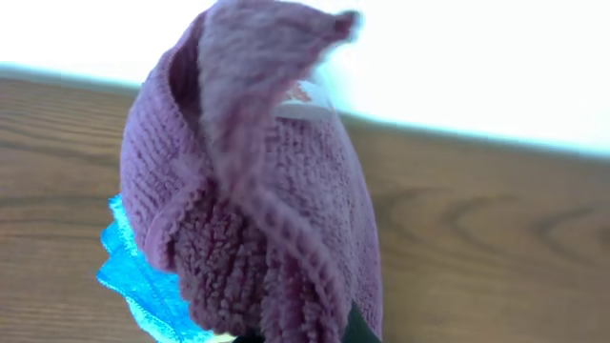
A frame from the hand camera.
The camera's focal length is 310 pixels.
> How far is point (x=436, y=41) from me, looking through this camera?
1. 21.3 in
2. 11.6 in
2.
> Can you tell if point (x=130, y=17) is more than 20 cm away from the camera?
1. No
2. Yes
2.
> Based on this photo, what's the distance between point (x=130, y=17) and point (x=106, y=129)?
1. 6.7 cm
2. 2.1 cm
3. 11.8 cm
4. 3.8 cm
3.
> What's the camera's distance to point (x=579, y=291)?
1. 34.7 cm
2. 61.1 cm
1.
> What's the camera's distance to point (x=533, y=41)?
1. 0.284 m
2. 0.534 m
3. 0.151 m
1.
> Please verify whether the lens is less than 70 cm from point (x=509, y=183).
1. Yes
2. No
1.
